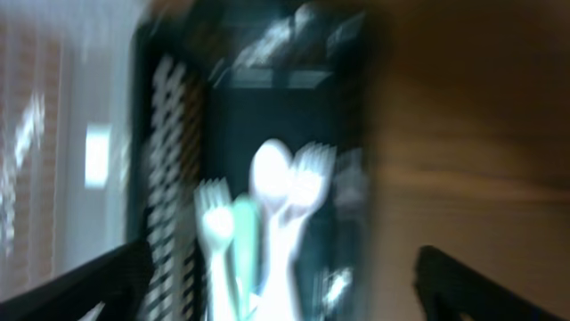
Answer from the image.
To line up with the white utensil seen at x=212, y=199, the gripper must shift left.
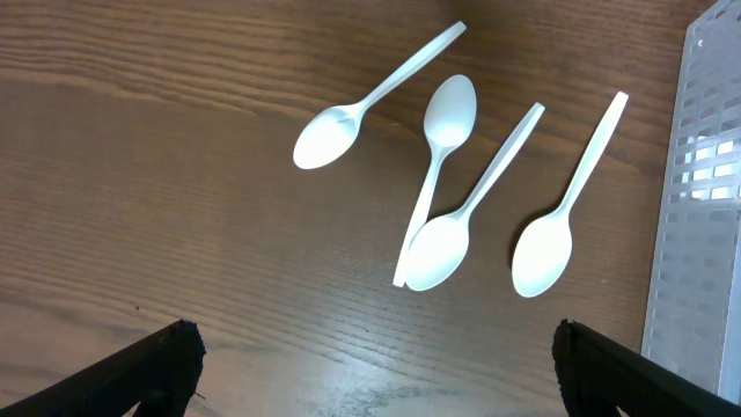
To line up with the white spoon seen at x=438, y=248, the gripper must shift right.
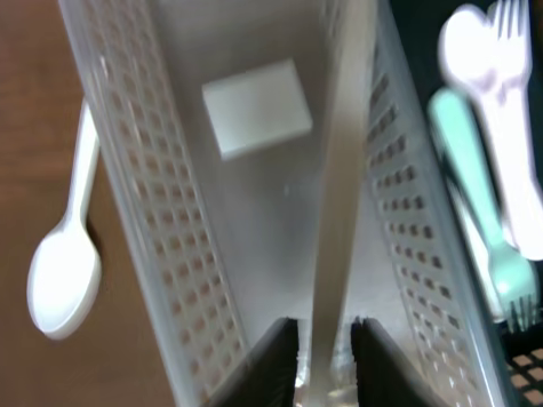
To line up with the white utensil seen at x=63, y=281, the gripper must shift left.
